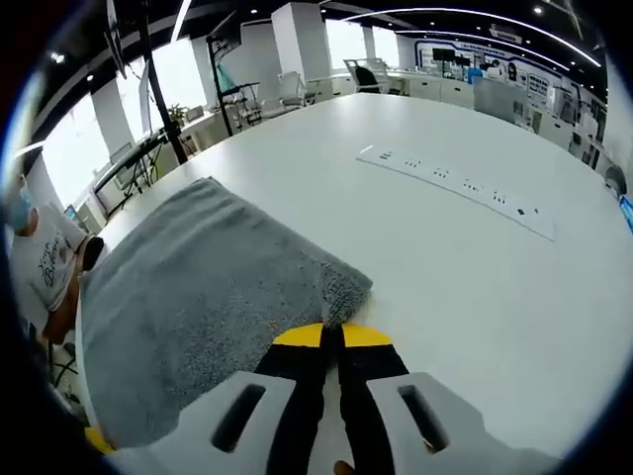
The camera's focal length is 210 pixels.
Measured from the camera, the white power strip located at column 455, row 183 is 22 cm away.
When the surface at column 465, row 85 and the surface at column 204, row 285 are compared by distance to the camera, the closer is the surface at column 204, row 285.
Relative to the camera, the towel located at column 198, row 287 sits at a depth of 15 cm.
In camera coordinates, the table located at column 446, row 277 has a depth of 14 cm.
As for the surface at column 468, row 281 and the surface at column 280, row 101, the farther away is the surface at column 280, row 101.
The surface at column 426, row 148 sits 29 cm from the camera.
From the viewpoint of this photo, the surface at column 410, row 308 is 13 cm away.
